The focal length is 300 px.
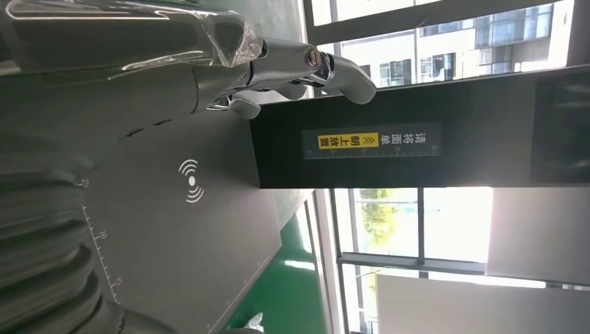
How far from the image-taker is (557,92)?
311mm

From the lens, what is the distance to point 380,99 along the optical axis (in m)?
0.377
